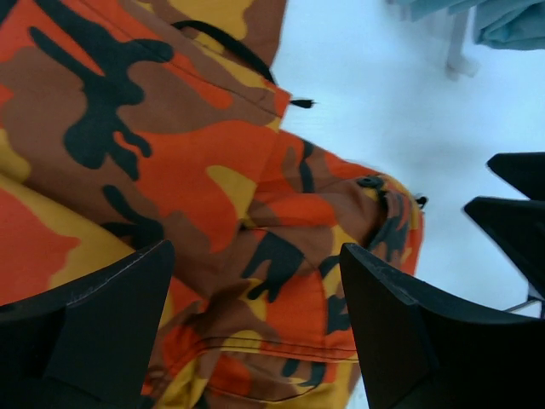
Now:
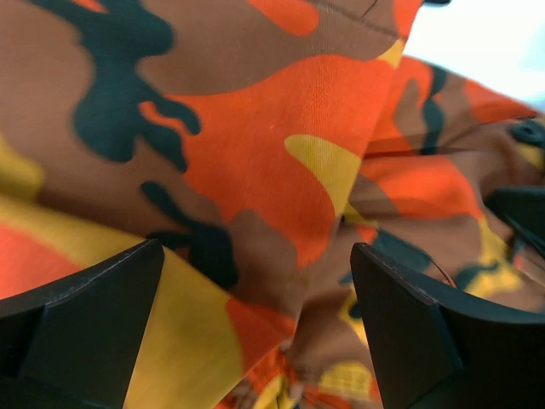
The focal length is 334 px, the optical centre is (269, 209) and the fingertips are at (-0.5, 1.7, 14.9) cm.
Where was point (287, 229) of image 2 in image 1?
[204, 227]
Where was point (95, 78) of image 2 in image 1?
[86, 113]
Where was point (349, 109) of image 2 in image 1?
[248, 153]
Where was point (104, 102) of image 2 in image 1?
[90, 131]
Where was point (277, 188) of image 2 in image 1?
[199, 198]
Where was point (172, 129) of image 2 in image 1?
[132, 151]
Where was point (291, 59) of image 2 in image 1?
[214, 120]
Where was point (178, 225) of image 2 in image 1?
[127, 217]
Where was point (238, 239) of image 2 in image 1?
[168, 230]
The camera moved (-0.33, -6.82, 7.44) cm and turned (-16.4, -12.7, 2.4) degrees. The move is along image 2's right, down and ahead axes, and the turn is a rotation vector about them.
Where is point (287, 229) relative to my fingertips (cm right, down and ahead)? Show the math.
Same point in image 1: (204, 227)
Lens distortion: small
Without the rotation = (204, 227) rotated by (16.4, 12.7, -2.4) degrees = (277, 131)
Shift in y = 131 - 229 = -98 px
Pixels from centre = 131 - 209 = -78 px
Depth = (focal length * move down - pixels from centre * move ahead) / shift = (334 * (-6.82) - (-78) * 7.44) / (-98) = (-2277.88 - (-580.32)) / (-98) = -1697.56 / (-98) = 17.3 cm
Right of the camera = (x - centre x) * depth / focal length = (287 - 269) * 17.3 / 334 = 0.9 cm
Down from the camera = (y - centre y) * depth / focal length = (229 - 209) * 17.3 / 334 = 1.0 cm
Offset = (right, down, depth) - fingertips = (0.9, 1.0, 17.3) - (-0.5, 1.7, 14.9) = (1.4, -0.7, 2.4) cm
Between the fingers? no
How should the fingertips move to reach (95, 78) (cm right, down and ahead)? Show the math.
Same point in image 1: (86, 113)
Lens distortion: small
Without the rotation = (86, 113) rotated by (16.4, 12.7, -2.4) degrees = (152, 20)
Shift in y = 20 - 78 = -58 px
Pixels from centre = 20 - 209 = -189 px
Depth = (focal length * move down - pixels from centre * move ahead) / shift = (334 * (-6.82) - (-189) * 7.44) / (-58) = (-2277.88 - (-1406.16)) / (-58) = -871.72 / (-58) = 15.0 cm
Right of the camera = (x - centre x) * depth / focal length = (95 - 269) * 15.0 / 334 = -7.8 cm
Down from the camera = (y - centre y) * depth / focal length = (78 - 209) * 15.0 / 334 = -5.9 cm
Offset = (right, down, depth) - fingertips = (-7.8, -5.9, 15.0) - (-0.5, 1.7, 14.9) = (-7.3, -7.6, 0.1) cm
Between the fingers? no
